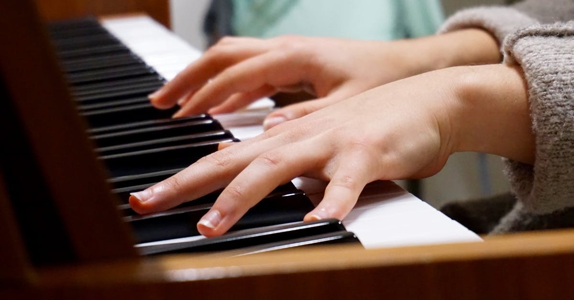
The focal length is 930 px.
Between the black key @ [247, 238] and the piano keyboard @ [370, 208], what's the distance?
Around 7.8 cm.
What's the span of the black key @ [247, 238] along its longest direction?
Around 9.7 cm.
